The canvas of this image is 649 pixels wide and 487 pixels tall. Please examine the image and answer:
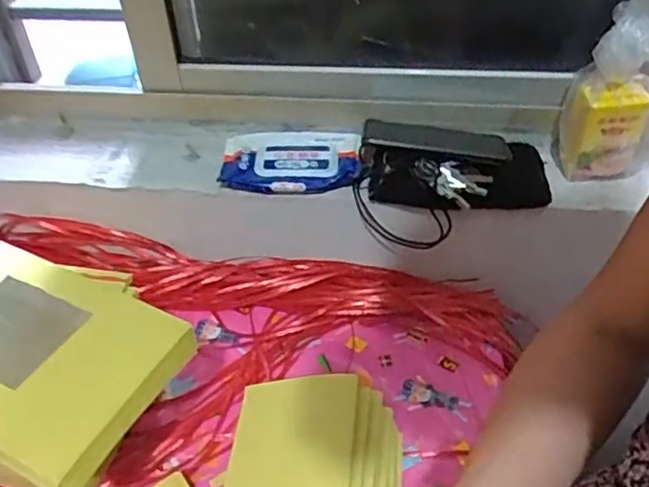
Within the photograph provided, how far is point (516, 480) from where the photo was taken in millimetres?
379

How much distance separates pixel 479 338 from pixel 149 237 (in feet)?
1.422

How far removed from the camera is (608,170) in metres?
0.701

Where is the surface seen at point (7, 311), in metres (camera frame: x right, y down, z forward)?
(-0.283, 0.060, 0.564)

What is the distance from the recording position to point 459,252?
2.341 feet

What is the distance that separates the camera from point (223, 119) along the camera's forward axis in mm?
823

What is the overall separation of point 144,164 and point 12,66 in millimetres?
365

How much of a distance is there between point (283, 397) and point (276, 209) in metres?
0.259

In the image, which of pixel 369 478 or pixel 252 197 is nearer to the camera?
pixel 369 478

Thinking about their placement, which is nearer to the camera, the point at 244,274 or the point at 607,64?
the point at 607,64

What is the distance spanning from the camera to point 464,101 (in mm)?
723

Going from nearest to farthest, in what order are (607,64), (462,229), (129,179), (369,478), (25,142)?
(369,478), (607,64), (462,229), (129,179), (25,142)

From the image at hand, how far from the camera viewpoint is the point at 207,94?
804 mm

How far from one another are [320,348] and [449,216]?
8.40 inches

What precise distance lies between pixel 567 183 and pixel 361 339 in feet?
0.951

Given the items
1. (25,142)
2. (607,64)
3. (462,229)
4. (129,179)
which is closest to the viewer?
(607,64)

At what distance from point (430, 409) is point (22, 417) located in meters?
0.391

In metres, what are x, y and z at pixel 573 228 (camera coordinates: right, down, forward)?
(0.274, -0.017, 0.697)

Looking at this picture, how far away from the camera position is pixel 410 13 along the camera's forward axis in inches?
48.09

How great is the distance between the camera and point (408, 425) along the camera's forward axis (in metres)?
0.656

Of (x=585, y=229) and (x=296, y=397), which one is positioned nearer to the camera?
(x=296, y=397)

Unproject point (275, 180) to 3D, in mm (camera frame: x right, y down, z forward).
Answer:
(-57, -73, 733)

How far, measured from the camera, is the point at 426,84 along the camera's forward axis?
73.0 centimetres
